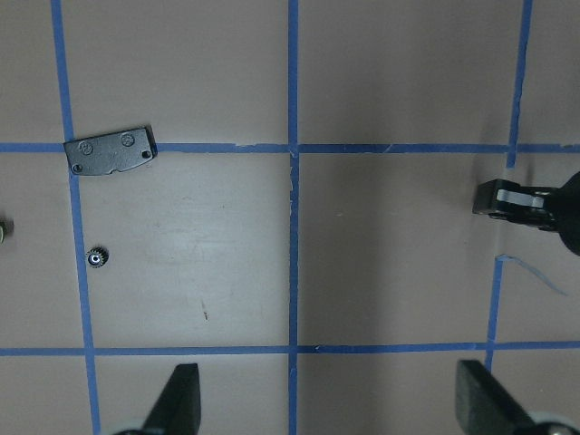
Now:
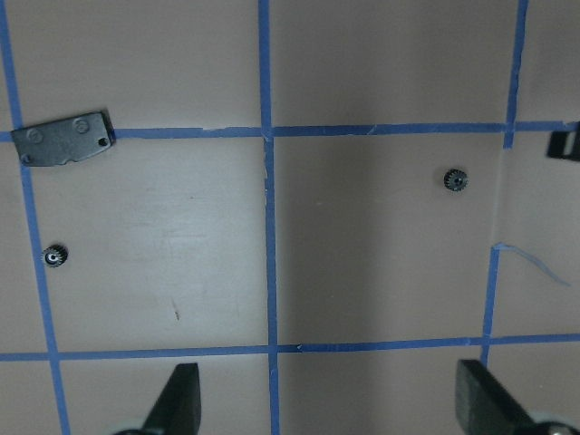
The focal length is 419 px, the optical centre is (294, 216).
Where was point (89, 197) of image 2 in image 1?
[130, 204]
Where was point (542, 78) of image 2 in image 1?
[541, 105]
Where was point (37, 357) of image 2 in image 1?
[74, 352]
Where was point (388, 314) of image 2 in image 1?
[400, 318]
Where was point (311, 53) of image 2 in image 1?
[335, 80]
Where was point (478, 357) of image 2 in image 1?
[482, 360]
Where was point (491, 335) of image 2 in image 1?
[495, 341]
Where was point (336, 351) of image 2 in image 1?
[351, 352]
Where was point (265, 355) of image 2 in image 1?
[286, 355]
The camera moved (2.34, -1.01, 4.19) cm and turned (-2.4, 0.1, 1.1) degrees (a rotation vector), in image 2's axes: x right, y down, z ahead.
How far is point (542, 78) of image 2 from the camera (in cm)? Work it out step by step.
Match in image 1: (541, 105)
Lens distortion: small
Without the rotation = (541, 105) rotated by (2.4, -0.1, -1.1) degrees = (541, 81)
Disparity in y = 81 − 78 = 3 px, too small to triangulate
Depth by eye ≈ 40.2 cm
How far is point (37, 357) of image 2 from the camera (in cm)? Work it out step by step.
Match in image 1: (74, 352)
Lens distortion: small
Without the rotation = (74, 352) rotated by (2.4, -0.1, -1.1) degrees = (78, 337)
Disparity in x = 78 − 37 = 41 px
Pixels from centre = 78 − 294 = -216 px
Depth = (focal length × move right − pixels from centre × move ahead) ÷ disparity = (419 × 2.34 − (-216) × 4.19) ÷ 41 = (980.46 − (-905.04)) ÷ 41 = 1885.5 ÷ 41 = 46.0 cm
